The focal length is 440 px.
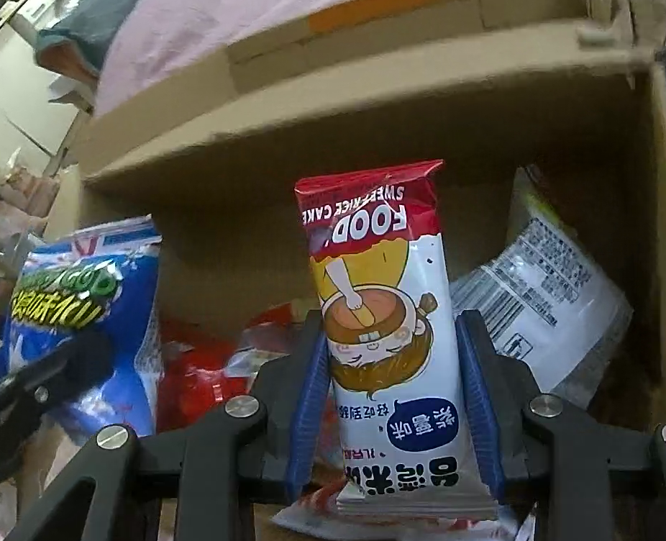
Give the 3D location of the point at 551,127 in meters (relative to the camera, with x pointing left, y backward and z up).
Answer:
(-0.079, -0.140, 0.051)

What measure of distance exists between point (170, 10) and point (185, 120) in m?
0.247

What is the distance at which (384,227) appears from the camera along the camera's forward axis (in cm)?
10.9

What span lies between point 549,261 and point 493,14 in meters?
0.195

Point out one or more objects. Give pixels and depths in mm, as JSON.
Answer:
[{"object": "blue bag", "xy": [81, 308], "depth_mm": 155}]

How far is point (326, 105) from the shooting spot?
0.465 feet

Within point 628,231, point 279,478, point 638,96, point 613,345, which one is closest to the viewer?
point 279,478

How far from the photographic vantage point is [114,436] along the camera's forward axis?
0.243 feet

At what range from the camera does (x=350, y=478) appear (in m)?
0.112

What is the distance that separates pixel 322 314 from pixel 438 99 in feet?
0.242

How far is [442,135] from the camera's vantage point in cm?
15.6

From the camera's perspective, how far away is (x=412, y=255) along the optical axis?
10.6cm

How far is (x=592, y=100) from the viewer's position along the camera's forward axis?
0.114 metres

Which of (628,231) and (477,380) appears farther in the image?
(628,231)

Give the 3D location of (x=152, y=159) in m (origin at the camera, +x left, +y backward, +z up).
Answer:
(0.085, -0.190, 0.049)

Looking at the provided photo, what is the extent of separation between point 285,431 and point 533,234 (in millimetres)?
106

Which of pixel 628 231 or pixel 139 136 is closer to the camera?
pixel 628 231

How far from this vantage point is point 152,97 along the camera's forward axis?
0.275 metres
